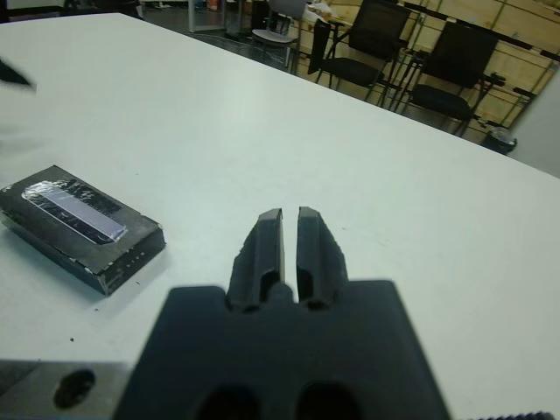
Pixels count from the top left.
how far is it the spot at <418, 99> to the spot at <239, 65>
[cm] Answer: 181.3 cm
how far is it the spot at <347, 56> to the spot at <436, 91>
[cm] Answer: 82.4 cm
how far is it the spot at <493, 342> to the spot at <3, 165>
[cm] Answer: 48.6 cm
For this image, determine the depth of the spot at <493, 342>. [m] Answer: 0.216 m
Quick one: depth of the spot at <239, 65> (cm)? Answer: 62.1 cm
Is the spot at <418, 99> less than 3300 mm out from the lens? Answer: Yes
